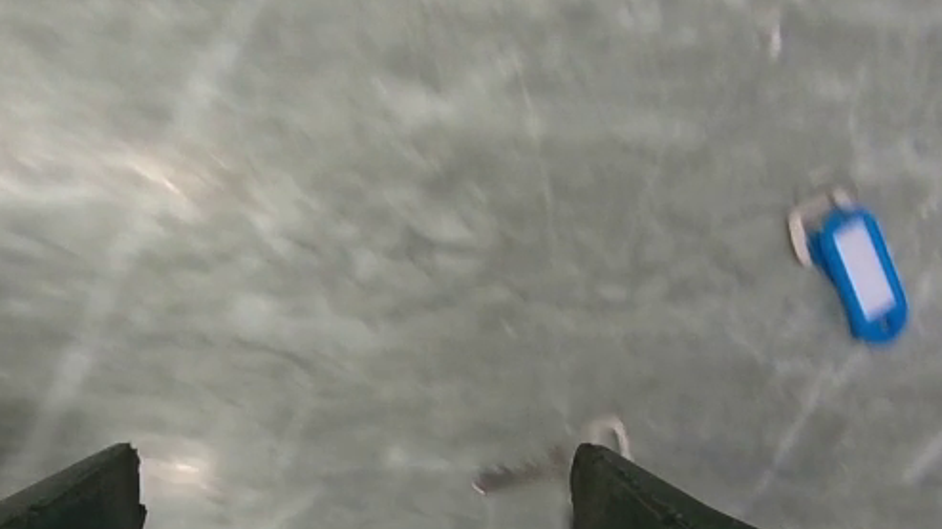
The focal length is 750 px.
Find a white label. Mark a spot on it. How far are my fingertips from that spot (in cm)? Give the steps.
Where the fingertips would meet: at (354, 464), depth: about 14.9 cm
White label: at (856, 249), depth: about 24.4 cm
Forward = object depth - fingertip depth = 24.4 - 14.9 = 9.5 cm
Right of the fingertips: about 16.2 cm
Down from the fingertips: about -5.9 cm
Straight-line distance = sqrt(forward^2 + right^2 + down^2) = sqrt(9.5^2 + 16.2^2 + (-5.9)^2) = 19.7 cm
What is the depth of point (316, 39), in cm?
23.8
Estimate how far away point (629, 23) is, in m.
0.240
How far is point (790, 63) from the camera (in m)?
0.243
